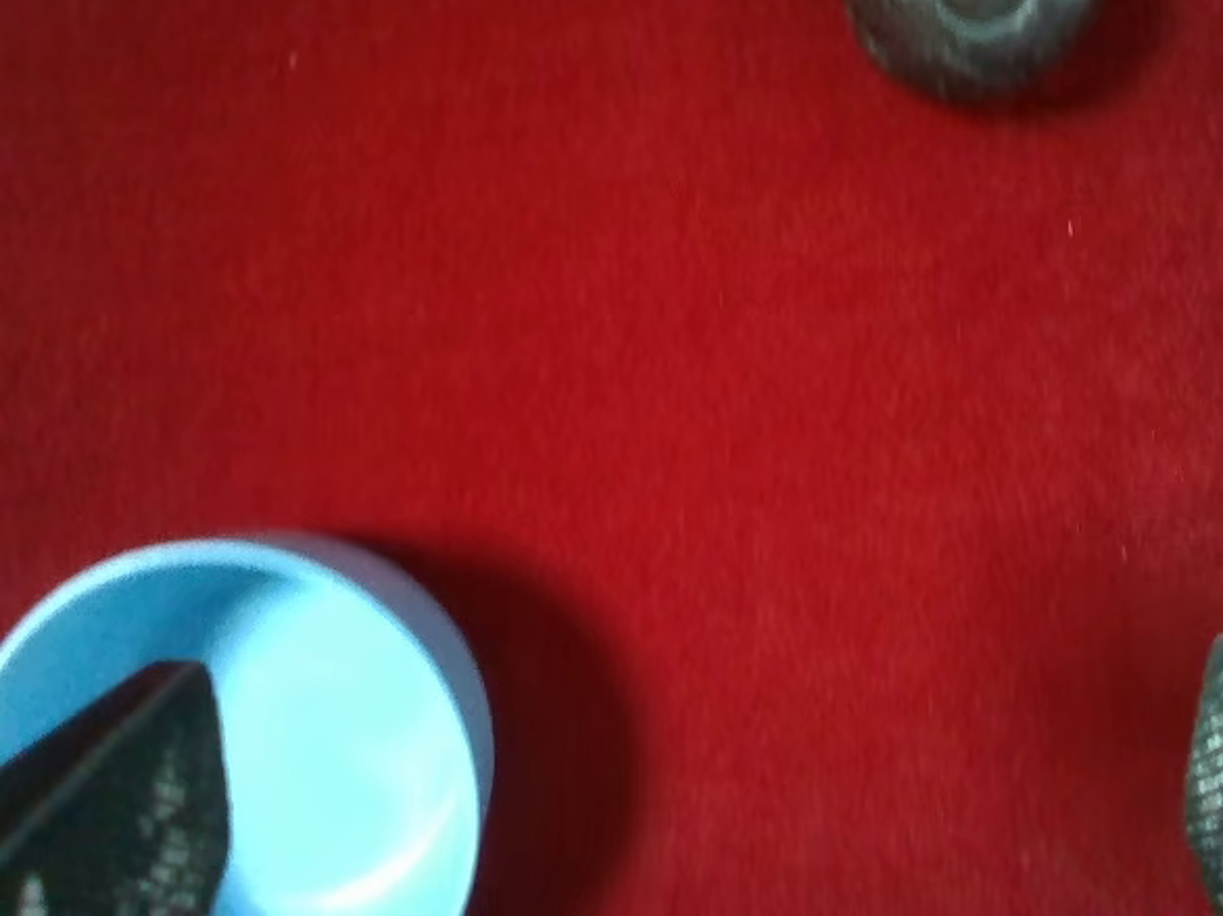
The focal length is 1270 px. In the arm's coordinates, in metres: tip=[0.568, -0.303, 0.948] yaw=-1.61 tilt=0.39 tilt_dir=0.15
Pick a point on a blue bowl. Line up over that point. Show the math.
Blue bowl: pixel (345, 677)
Where the gripper would land: (714, 522)
Offset right in the picture ≈ -0.094 m
Offset up in the picture ≈ -0.040 m
Picture right, in the arm's axes = (cos(yaw), sin(yaw)) = (cos(-1.61), sin(-1.61)) = (-0.039, -0.999)
Picture up, in the arm's axes = (-sin(yaw), cos(yaw)) = (0.999, -0.039)
Move = offset right × picture right + offset up × picture up = -0.094 × (-0.039, -0.999) + (-0.040) × (0.999, -0.039) = (-0.036, 0.095) m
Goal = tip + move = (0.568, -0.303) + (-0.036, 0.095) = (0.532, -0.208) m
Length of the move = √((-0.036)² + 0.095²) = 0.102 m
Lined up already (within 0.02 m)? 0.102 ≥ 0.02, so no
